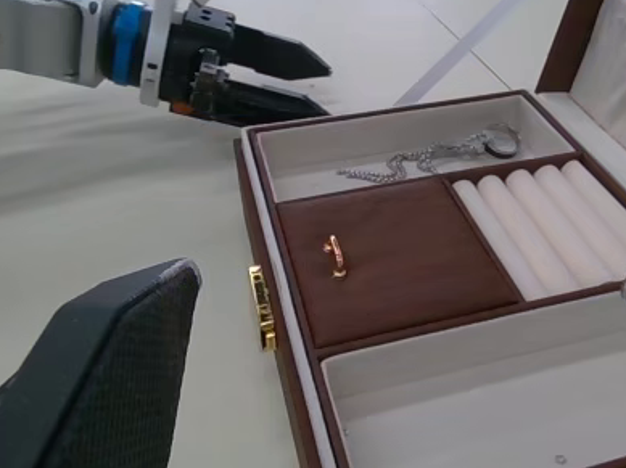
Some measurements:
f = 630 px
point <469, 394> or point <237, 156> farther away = Point <237, 156>
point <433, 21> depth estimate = 0.55 meters
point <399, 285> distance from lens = 0.23 meters
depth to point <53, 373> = 0.07 meters
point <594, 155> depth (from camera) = 0.30 meters
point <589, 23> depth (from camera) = 0.32 meters
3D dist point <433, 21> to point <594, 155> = 0.30 meters
